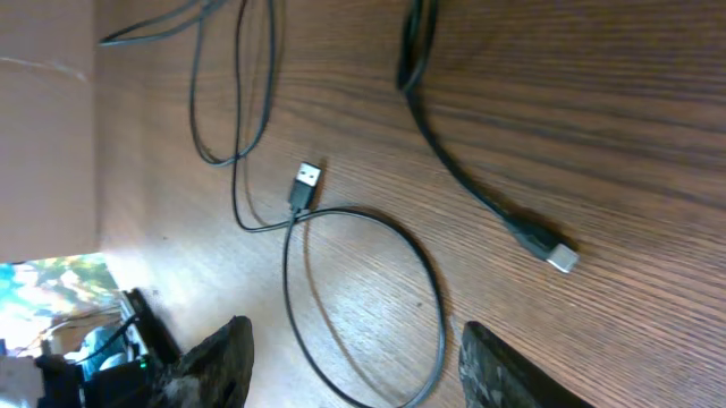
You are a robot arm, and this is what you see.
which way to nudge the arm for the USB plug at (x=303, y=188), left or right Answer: Left
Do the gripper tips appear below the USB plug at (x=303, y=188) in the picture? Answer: Yes
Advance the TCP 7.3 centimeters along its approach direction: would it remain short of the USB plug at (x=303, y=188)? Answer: Yes
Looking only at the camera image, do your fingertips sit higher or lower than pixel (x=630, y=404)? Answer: Higher
